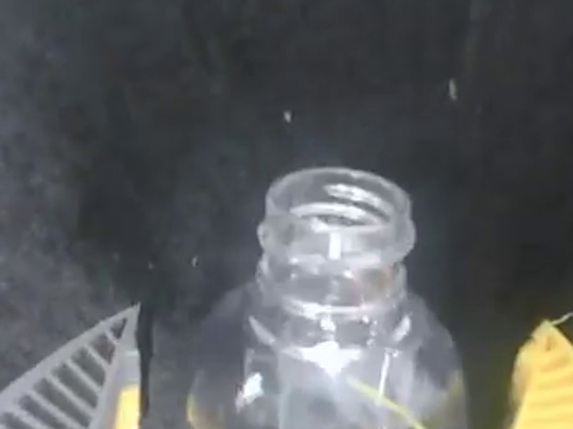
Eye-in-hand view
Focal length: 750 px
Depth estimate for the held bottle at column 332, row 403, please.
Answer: 10.6 centimeters.
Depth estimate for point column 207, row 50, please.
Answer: 11.1 centimeters.
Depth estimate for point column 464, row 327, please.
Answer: 13.7 centimeters.
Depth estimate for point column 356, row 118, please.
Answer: 11.8 centimeters.
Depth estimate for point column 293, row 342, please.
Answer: 10.7 centimeters.
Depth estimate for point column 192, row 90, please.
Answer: 11.4 centimeters.
